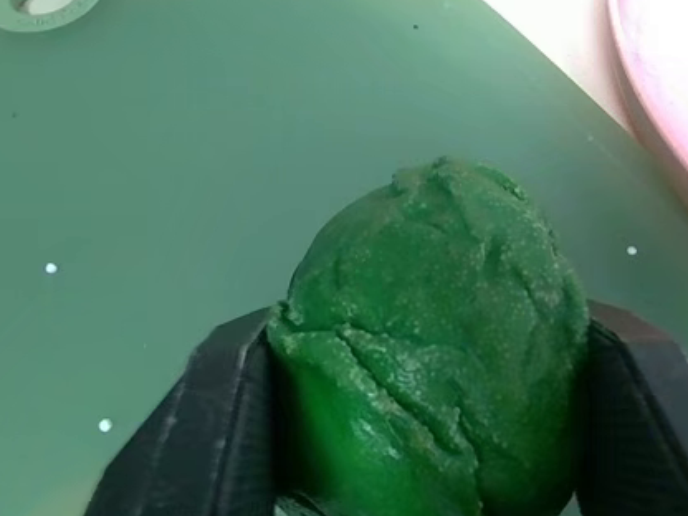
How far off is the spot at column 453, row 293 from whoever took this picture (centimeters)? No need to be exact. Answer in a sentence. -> The depth of the spot at column 453, row 293 is 8 cm.
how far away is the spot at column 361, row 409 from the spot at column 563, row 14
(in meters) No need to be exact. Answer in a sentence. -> In the real scene, the spot at column 563, row 14 and the spot at column 361, row 409 are separated by 0.16 m, point to point.
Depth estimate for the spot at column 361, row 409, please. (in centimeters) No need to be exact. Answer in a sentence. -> In camera coordinates, the spot at column 361, row 409 has a depth of 7 cm.
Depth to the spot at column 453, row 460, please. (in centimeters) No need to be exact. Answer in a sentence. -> From the lens, the spot at column 453, row 460 is about 7 cm away.
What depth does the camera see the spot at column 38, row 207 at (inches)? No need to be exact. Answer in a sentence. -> The depth of the spot at column 38, row 207 is 6 in.
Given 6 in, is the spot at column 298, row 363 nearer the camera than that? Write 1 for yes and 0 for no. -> 1
